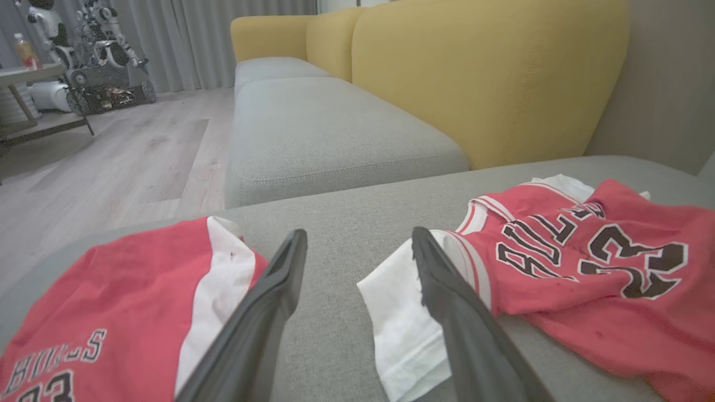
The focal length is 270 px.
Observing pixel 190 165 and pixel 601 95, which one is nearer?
pixel 601 95

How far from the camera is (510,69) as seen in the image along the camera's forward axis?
1.840 ft

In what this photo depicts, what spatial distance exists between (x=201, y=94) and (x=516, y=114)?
320.1cm

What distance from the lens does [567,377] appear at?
0.590 feet

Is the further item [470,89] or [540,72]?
[470,89]

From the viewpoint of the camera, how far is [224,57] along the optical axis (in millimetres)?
3012

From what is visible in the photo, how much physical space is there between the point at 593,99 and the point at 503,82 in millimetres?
233

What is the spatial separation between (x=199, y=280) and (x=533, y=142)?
27.85 inches

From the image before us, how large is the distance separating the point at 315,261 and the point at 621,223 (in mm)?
309

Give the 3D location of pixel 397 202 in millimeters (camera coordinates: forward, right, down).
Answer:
(368, 53, -14)

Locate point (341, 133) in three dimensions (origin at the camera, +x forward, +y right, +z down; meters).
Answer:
(0.643, -0.039, -0.187)

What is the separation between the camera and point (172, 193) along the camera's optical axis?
3.717 ft

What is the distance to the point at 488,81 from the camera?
612 millimetres

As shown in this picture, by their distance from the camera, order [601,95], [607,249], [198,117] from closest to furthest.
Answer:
[607,249] → [601,95] → [198,117]

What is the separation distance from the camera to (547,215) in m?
0.27

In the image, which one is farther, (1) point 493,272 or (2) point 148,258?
(2) point 148,258

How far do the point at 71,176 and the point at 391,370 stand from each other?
1827 millimetres

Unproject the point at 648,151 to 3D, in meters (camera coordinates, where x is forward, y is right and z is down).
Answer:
(0.604, 0.679, -0.144)

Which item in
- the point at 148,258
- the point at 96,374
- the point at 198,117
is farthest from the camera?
the point at 198,117

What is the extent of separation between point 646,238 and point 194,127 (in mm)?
2242

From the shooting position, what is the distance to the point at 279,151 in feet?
1.90

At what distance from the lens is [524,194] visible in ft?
1.08

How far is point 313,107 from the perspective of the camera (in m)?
0.81
